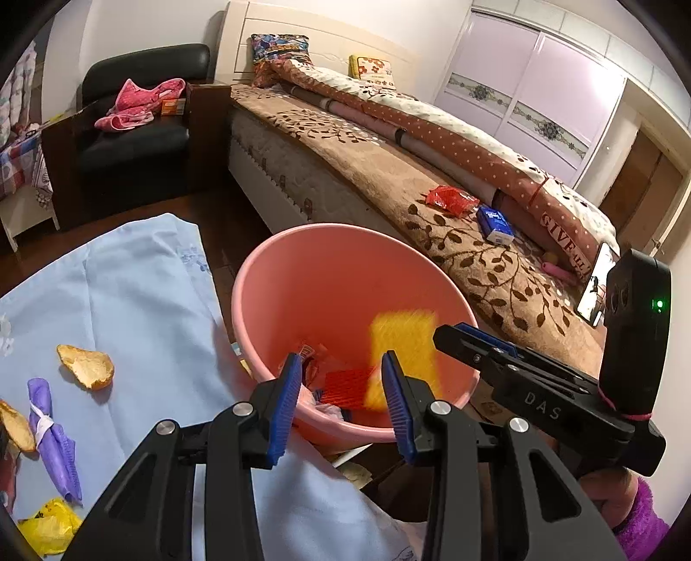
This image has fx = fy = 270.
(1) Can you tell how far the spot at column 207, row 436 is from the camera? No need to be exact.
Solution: 7 cm
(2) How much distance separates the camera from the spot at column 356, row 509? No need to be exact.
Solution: 13 cm
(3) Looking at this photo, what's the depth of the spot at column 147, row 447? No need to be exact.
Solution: 5 cm
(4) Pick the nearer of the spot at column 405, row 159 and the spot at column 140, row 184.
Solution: the spot at column 405, row 159
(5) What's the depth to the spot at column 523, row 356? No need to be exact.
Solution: 16 cm
